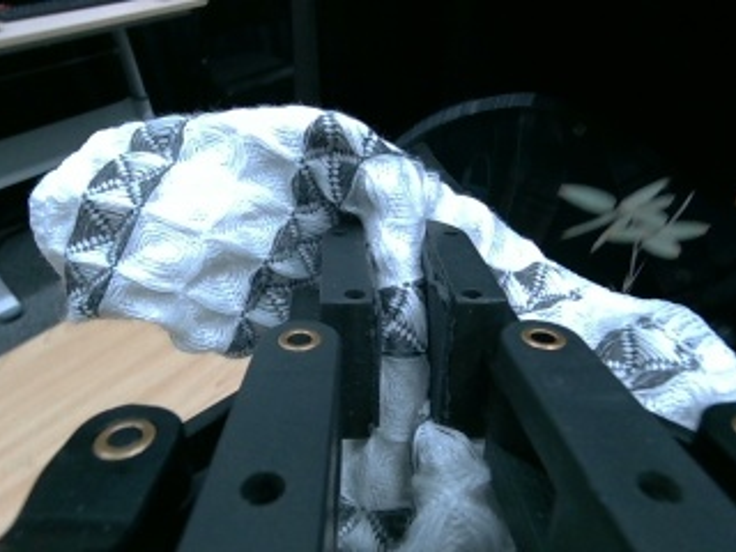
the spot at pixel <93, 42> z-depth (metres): 1.730
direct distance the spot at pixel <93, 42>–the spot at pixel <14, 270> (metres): 0.847
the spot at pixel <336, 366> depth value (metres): 0.068
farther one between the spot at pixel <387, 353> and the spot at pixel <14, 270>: spot at pixel <14, 270>
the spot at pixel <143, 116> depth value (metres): 1.897
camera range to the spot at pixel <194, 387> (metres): 0.387
